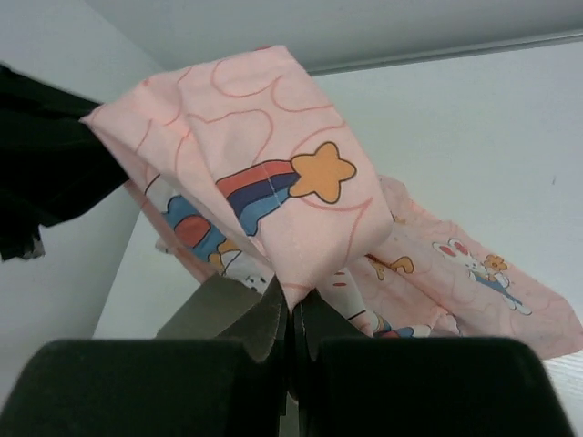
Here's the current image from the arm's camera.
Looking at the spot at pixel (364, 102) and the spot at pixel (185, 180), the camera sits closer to the spot at pixel (185, 180).
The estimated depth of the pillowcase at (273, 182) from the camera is 12.7 cm.
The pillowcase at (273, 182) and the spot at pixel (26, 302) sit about 81.3 cm from each other.
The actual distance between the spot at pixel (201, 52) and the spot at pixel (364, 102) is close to 41.6 cm.
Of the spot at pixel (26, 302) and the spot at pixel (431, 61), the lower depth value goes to the spot at pixel (431, 61).
